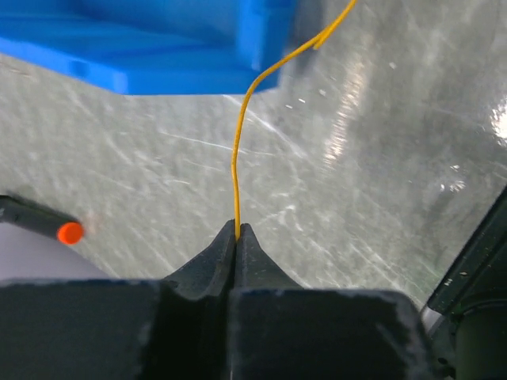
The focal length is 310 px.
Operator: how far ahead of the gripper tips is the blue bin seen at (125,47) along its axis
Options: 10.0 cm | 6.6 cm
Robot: 10.0 cm
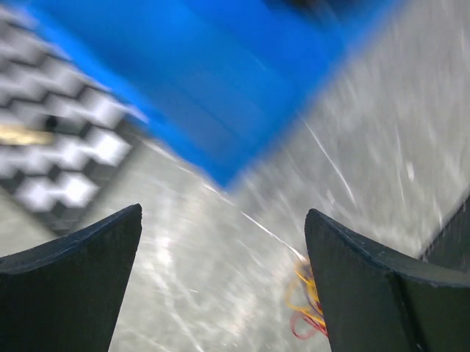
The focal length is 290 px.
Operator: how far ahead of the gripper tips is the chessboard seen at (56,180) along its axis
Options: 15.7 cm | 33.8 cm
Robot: 15.7 cm
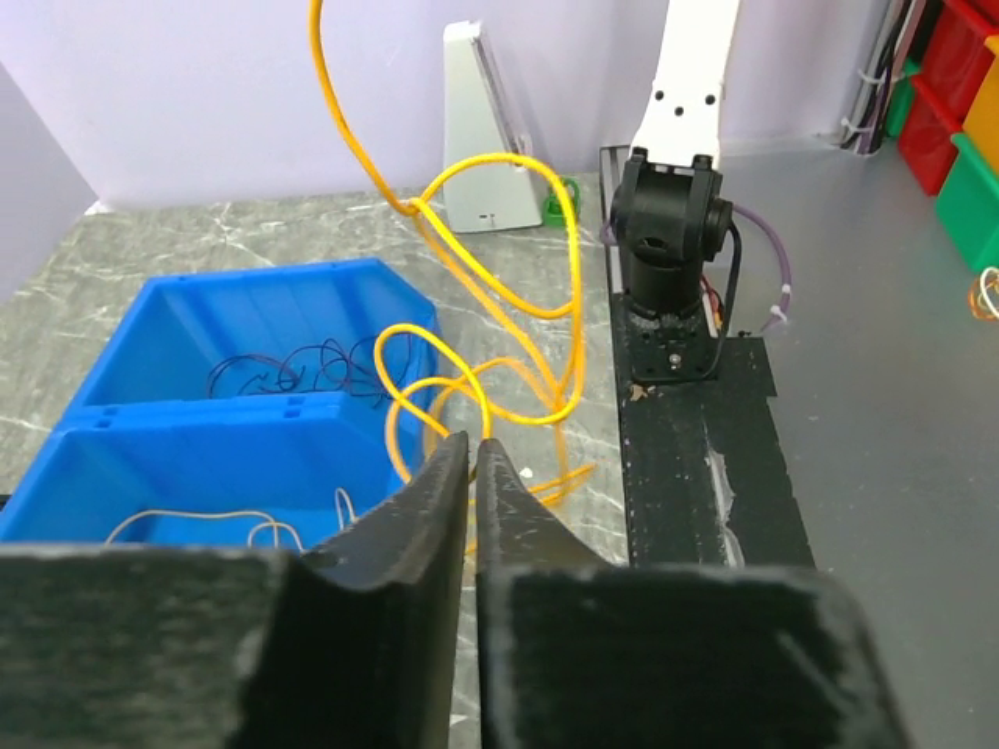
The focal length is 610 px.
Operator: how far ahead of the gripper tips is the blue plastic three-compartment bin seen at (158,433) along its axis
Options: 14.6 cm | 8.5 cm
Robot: 14.6 cm
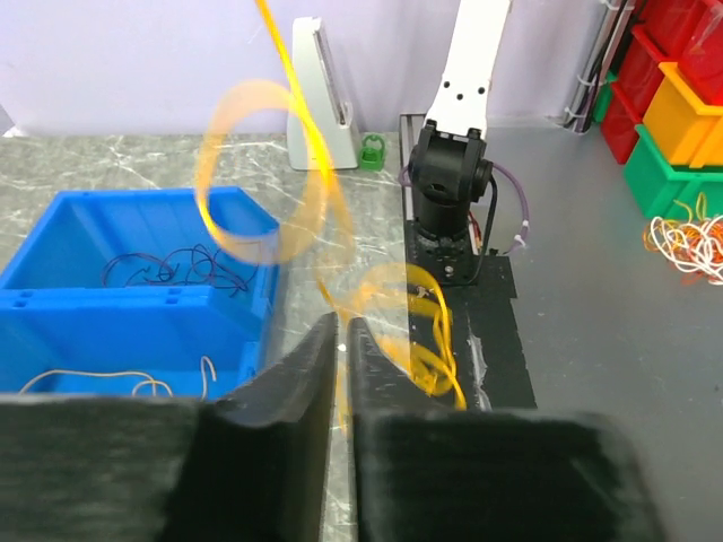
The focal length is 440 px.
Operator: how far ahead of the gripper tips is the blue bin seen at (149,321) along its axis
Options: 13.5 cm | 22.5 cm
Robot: 13.5 cm
